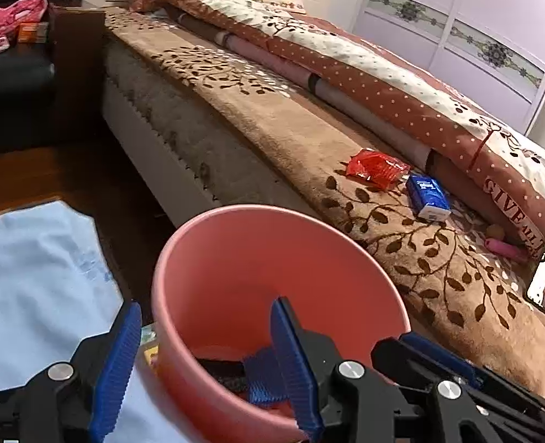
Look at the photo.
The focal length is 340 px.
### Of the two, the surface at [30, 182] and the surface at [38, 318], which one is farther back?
The surface at [30, 182]

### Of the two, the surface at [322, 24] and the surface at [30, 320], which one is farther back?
The surface at [322, 24]

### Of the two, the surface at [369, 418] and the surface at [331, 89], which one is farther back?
The surface at [331, 89]

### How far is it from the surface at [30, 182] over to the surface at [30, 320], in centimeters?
100.4 cm

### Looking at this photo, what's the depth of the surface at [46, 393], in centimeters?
5.8 cm

